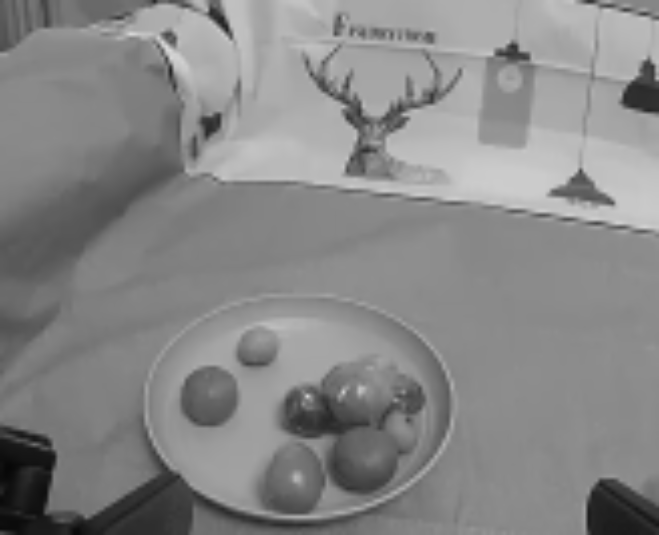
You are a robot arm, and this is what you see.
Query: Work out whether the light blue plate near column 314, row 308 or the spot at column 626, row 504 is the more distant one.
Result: the light blue plate near column 314, row 308
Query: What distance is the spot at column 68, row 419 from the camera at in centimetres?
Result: approximately 37.6 centimeters
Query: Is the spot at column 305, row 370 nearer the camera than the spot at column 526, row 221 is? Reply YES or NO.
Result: YES
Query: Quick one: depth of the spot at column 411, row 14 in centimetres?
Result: approximately 68.9 centimeters
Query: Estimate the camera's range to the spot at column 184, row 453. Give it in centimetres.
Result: approximately 35.4 centimeters
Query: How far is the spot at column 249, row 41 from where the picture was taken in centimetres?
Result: approximately 72.4 centimeters
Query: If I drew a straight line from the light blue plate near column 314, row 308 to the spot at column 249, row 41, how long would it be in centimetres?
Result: approximately 42.3 centimeters
